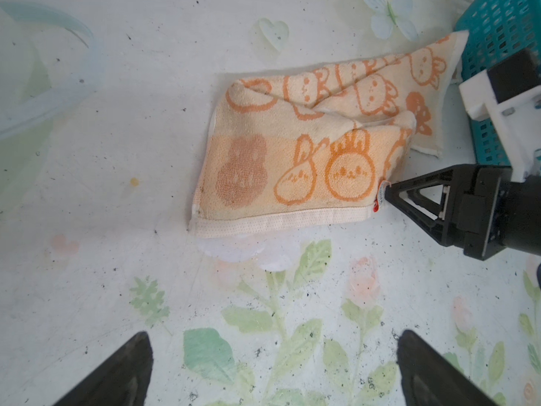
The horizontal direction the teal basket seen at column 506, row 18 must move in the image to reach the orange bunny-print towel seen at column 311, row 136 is left.
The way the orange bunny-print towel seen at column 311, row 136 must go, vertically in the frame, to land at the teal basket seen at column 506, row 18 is up.
